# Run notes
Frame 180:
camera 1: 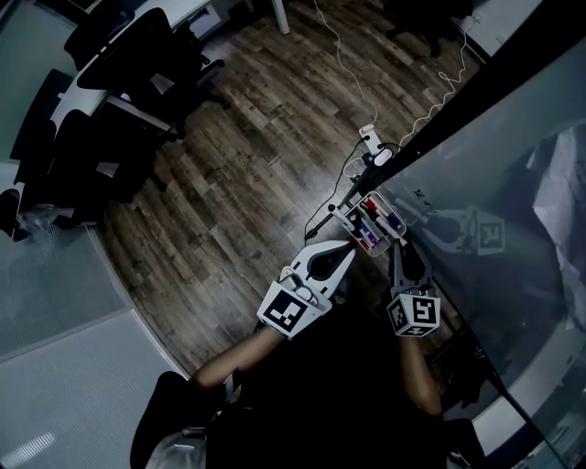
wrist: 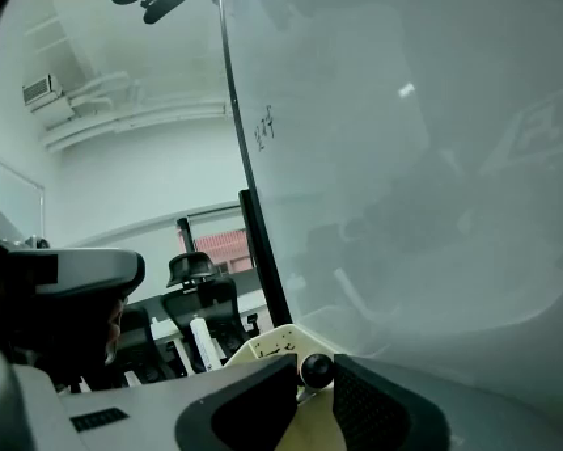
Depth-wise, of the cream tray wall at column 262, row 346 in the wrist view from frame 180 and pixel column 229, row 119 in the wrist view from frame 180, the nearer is the cream tray wall at column 262, row 346 in the wrist view from frame 180.
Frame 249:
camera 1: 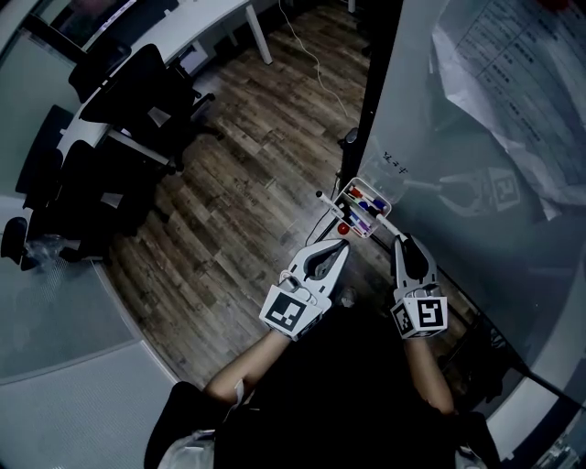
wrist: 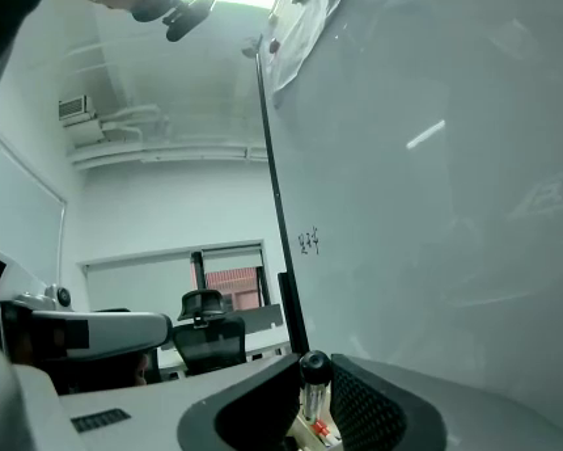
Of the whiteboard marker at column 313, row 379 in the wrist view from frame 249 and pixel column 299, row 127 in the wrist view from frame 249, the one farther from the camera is pixel column 299, row 127 in the wrist view from frame 249.
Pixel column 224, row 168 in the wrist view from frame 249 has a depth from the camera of 8.6 feet.
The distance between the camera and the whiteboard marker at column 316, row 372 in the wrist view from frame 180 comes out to 0.3 feet.
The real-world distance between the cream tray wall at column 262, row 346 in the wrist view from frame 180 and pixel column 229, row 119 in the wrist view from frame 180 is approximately 9.2 feet.
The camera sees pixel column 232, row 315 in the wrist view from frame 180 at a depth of 4.3 feet.
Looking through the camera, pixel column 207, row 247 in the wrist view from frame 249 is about 7.6 feet away.
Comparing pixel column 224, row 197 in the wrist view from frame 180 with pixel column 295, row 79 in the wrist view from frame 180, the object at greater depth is pixel column 224, row 197 in the wrist view from frame 180.
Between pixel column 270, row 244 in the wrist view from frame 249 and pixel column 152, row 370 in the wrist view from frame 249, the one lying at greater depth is pixel column 270, row 244 in the wrist view from frame 249.
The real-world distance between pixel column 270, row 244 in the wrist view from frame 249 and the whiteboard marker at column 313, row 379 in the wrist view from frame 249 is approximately 8.0 feet.
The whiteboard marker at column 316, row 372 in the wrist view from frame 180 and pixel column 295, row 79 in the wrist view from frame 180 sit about 0.6 feet from each other.
